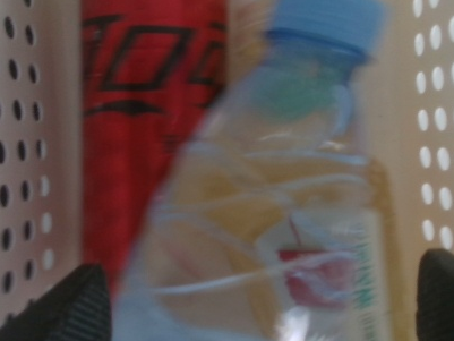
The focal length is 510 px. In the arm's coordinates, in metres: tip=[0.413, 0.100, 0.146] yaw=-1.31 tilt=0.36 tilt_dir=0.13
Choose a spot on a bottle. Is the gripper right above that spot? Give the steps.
Bottle: pixel (232, 301)
Spot straight below the gripper: (256, 256)
Gap right in the picture ≈ -0.008 m
Gap up in the picture ≈ -0.013 m
Picture right, in the arm's axes = (cos(yaw), sin(yaw)) = (cos(-1.31), sin(-1.31)) = (0.258, -0.966)
Picture up, in the arm's axes = (-sin(yaw), cos(yaw)) = (0.966, 0.258)
Move = gap right × picture right + gap up × picture up = -0.008 × (0.258, -0.966) + (-0.013) × (0.966, 0.258) = (-0.015, 0.004) m
New position = tip + move = (0.413, 0.100) + (-0.015, 0.004) = (0.398, 0.104) m
Length of the move = √((-0.015)² + 0.004²) = 0.016 m
Lined up (within 0.02 m)? 0.016 < 0.02, so yes
